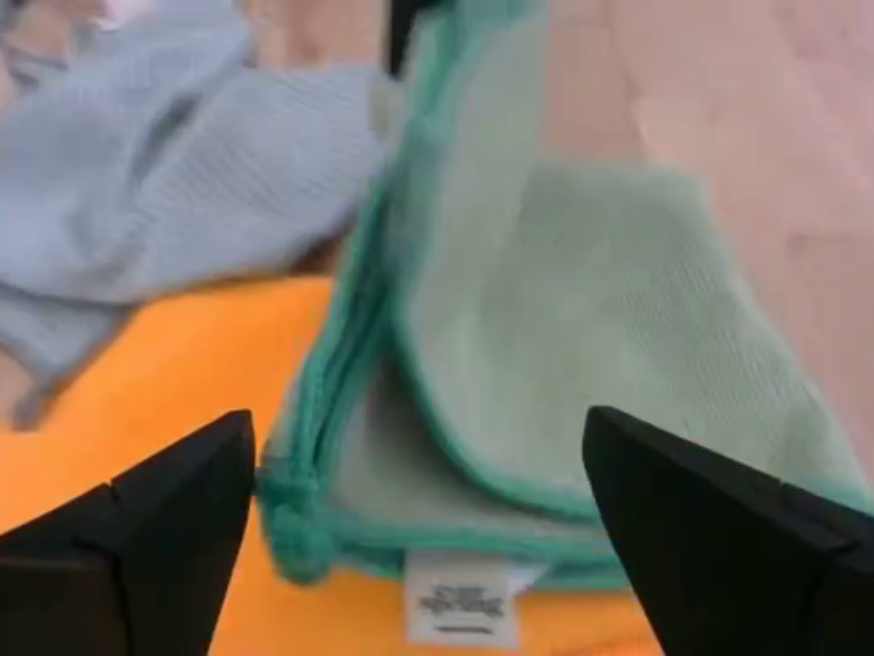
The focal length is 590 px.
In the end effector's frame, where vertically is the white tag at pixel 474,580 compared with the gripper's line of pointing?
Down: 2.4 inches.

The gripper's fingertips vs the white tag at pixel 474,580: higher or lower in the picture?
Higher.

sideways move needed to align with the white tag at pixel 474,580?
Right: 0.8 inches.

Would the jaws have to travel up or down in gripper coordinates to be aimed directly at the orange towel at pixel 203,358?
Down.

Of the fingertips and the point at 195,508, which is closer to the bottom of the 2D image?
The point at 195,508.

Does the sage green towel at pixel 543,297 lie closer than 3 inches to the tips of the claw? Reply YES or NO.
NO.

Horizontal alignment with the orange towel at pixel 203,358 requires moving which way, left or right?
Left.

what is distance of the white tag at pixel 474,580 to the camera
6.1 inches.

